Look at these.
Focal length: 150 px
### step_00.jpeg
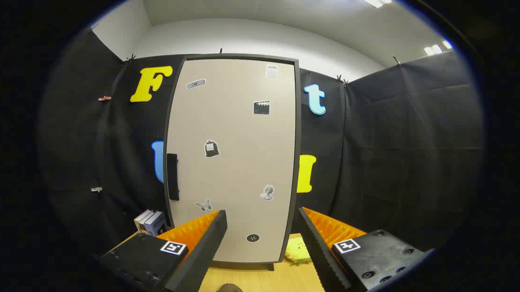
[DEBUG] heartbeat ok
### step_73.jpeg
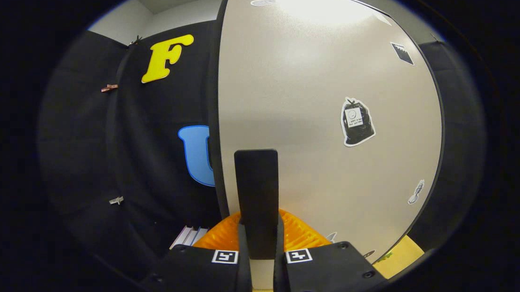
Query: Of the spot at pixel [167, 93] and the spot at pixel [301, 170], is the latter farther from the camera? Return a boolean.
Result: false
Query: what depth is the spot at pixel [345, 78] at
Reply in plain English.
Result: In camera coordinates, the spot at pixel [345, 78] has a depth of 13.4 centimetres.
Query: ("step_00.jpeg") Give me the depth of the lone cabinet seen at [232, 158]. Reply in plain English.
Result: Seen from the camera, the lone cabinet seen at [232, 158] lies at a depth of 40.0 centimetres.
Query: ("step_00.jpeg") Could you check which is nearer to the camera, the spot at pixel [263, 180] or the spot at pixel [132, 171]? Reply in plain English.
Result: In the depth comparison of the spot at pixel [263, 180] and the spot at pixel [132, 171], the closer one is the spot at pixel [263, 180].
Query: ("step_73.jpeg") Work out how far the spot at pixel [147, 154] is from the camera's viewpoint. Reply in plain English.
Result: The distance between the lens and the spot at pixel [147, 154] is 56.2 centimetres.
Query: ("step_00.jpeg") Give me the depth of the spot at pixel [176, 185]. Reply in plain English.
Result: The distance from the camera to the spot at pixel [176, 185] comes out to 37.4 centimetres.
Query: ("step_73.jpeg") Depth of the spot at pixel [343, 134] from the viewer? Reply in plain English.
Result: The picture puts the spot at pixel [343, 134] at a depth of 14.4 centimetres.
